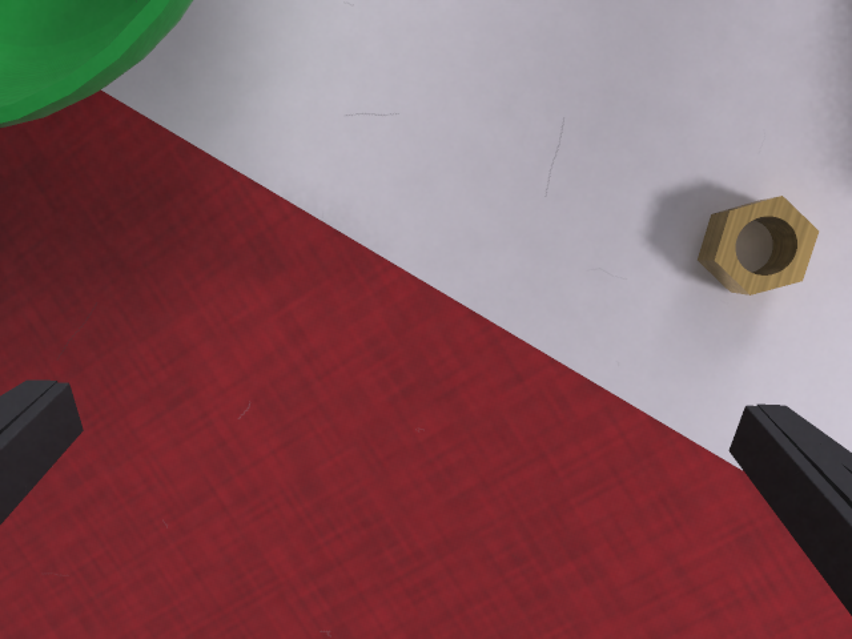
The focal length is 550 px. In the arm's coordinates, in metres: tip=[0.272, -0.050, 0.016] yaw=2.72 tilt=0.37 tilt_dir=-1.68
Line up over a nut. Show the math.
Nut: pixel (784, 250)
Going straight down, the gripper lands at: (443, 343)
Offset right in the picture ≈ 0.077 m
Offset up in the picture ≈ 0.027 m
Picture right, in the arm's axes = (cos(yaw), sin(yaw)) = (cos(2.72), sin(2.72)) = (-0.912, 0.409)
Picture up, in the arm's axes = (-sin(yaw), cos(yaw)) = (-0.409, -0.912)
Move = offset right × picture right + offset up × picture up = 0.077 × (-0.912, 0.409) + 0.027 × (-0.409, -0.912) = (-0.081, 0.007) m
Target = tip + move = (0.272, -0.050) + (-0.081, 0.007) = (0.191, -0.043) m
Distance to move = √((-0.081)² + 0.007²) = 0.081 m
Lined up to begin with (within 0.02 m)? 0.081 ≥ 0.02, so no
